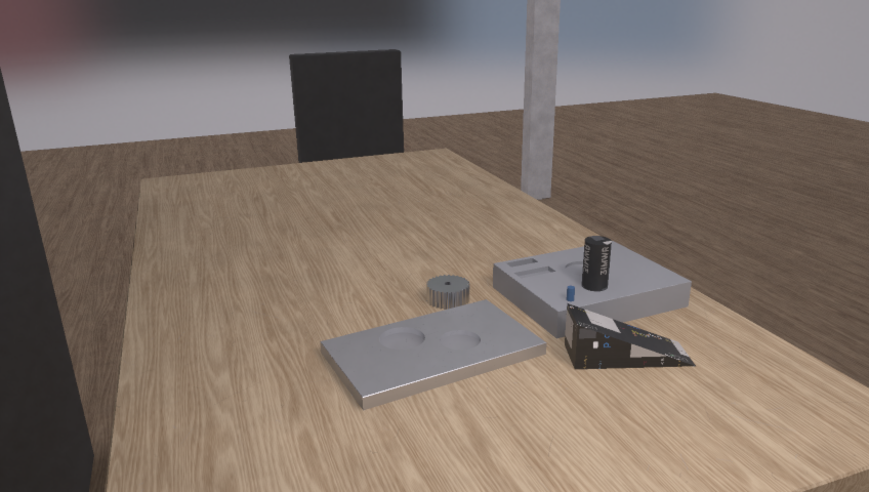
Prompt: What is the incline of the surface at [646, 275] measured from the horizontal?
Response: 0°

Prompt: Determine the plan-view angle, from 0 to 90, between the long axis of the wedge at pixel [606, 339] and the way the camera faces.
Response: 89°

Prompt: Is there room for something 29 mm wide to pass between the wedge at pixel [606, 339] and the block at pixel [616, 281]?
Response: no

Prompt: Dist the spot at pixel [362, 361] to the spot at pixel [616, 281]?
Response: 319 mm

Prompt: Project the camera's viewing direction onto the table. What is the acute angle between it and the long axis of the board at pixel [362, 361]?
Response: 63°

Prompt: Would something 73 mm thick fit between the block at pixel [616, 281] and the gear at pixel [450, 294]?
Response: no

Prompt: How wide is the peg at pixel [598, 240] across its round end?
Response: 30 mm

